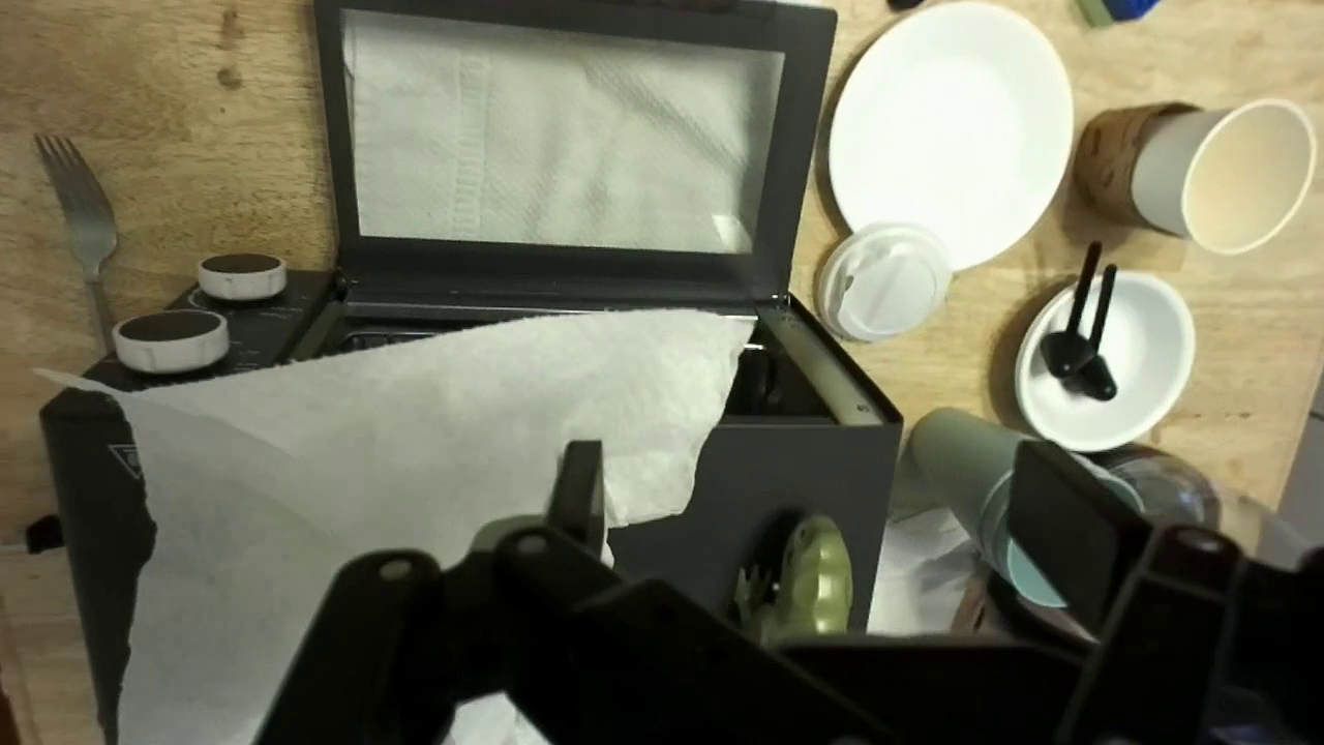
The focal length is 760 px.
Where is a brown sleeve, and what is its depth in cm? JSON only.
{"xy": [1116, 165], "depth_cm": 49.8}
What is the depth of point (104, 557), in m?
0.31
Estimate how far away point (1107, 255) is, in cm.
56.6
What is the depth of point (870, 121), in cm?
49.8
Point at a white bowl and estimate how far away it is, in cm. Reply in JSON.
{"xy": [1177, 351], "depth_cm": 58.1}
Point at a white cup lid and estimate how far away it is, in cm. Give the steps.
Position in the image: (889, 285)
Edge pixels: (858, 231), (908, 331)
Size in the image = sqrt((908 - 858)^2 + (331 - 231)^2) = 112 px
Actual size ≈ 8.0 cm
Depth = focal length * actual size / size in the image = 760 * 8.0 / 112 = 54.3 cm
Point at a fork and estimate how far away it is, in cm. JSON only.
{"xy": [85, 212], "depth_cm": 44.7}
